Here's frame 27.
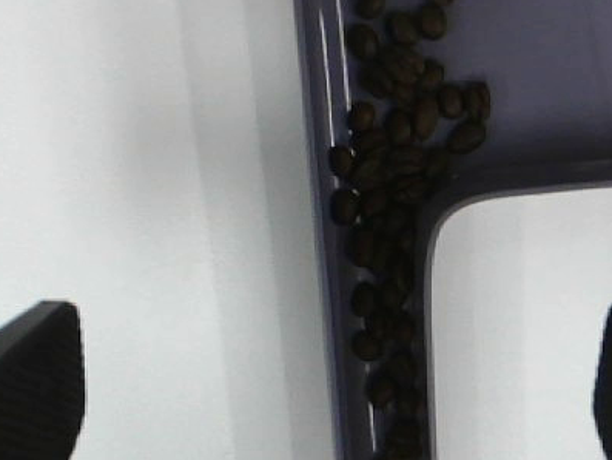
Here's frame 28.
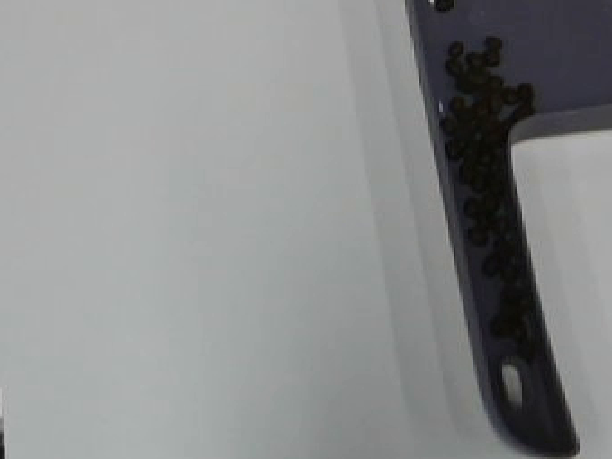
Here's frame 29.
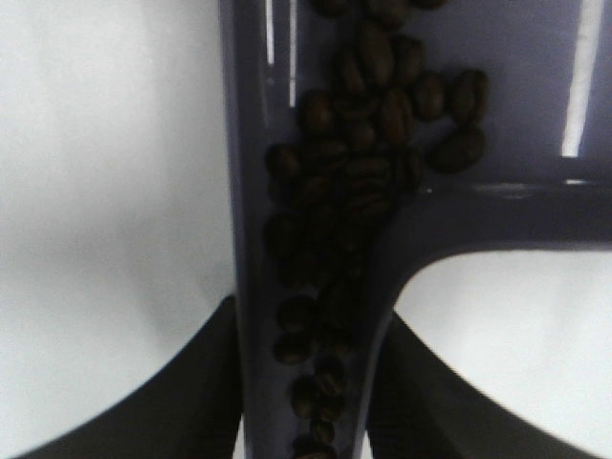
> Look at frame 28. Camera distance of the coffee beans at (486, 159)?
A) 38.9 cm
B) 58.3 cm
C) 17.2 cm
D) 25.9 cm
A
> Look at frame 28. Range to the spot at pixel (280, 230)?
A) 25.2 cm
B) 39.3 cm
B
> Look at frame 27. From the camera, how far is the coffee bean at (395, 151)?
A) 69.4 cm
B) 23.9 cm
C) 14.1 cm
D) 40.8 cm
B
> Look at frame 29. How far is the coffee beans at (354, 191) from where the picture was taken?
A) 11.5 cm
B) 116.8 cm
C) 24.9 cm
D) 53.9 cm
A
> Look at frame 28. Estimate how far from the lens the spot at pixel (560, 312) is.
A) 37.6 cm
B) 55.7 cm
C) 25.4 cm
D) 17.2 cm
A
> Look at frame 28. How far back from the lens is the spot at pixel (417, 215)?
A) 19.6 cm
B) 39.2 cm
B
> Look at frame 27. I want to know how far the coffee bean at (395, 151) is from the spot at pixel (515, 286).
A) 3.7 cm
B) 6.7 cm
B
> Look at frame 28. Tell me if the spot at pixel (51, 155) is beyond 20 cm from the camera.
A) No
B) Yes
B
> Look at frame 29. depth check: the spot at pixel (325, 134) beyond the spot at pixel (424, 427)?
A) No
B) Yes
B
